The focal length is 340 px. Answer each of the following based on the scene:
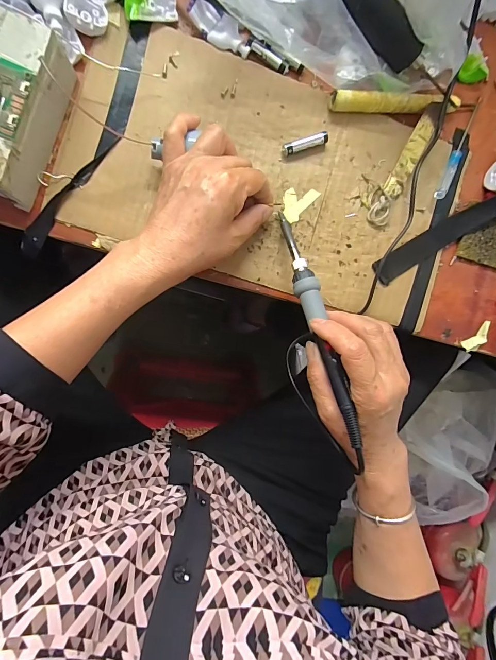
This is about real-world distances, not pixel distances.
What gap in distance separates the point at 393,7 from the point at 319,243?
0.20 m

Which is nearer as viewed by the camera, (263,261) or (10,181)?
(10,181)

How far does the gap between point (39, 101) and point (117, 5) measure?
0.12 metres

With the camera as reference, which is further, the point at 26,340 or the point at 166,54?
the point at 166,54

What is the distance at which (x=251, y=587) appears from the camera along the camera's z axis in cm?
20.3

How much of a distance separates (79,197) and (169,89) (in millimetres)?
124

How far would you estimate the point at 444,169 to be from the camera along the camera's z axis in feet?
1.10

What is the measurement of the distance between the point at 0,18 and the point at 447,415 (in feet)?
2.31

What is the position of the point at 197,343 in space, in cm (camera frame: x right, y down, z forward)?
(-15.9, 4.3, 107.4)

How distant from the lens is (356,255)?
1.103ft

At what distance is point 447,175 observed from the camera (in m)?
0.34

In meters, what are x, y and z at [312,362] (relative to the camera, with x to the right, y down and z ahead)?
(0.053, 0.027, 0.281)

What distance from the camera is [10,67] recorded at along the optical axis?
243 mm

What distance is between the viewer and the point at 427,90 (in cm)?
32.8

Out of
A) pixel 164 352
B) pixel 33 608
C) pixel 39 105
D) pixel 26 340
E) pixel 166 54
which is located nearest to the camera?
pixel 33 608

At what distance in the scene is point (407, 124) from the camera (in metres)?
0.34

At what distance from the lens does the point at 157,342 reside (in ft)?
3.41

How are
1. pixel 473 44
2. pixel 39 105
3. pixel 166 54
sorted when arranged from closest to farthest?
1. pixel 39 105
2. pixel 166 54
3. pixel 473 44

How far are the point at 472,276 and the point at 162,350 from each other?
855mm

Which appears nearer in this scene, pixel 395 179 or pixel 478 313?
pixel 395 179

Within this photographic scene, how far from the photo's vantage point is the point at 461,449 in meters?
0.63

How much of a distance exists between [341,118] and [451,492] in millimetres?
669

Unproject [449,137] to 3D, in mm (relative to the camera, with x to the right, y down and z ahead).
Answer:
(204, -195, 347)
